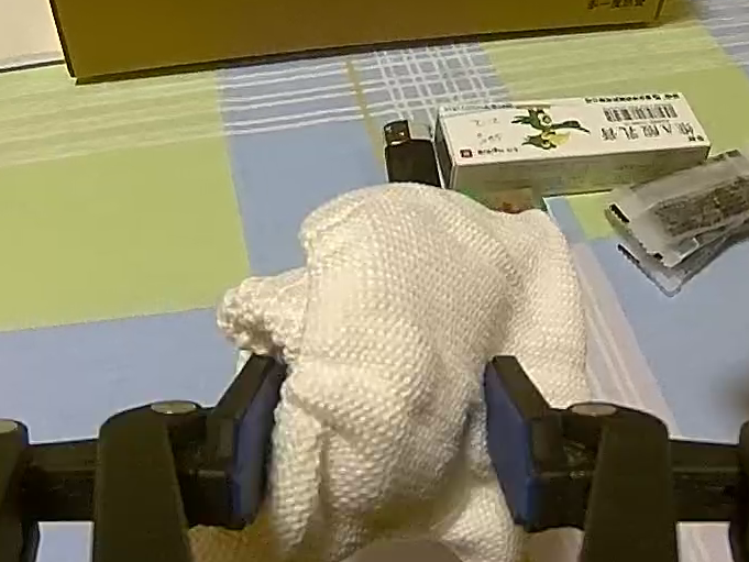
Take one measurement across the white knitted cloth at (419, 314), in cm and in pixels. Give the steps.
Real size ~ 6.9 cm
Opposite edges: (394, 541), (434, 187)
Apparent size = sqrt((434 - 394)**2 + (541 - 187)**2) = 356 px
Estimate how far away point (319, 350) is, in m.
0.130
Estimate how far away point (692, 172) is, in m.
0.362
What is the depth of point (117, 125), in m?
0.396
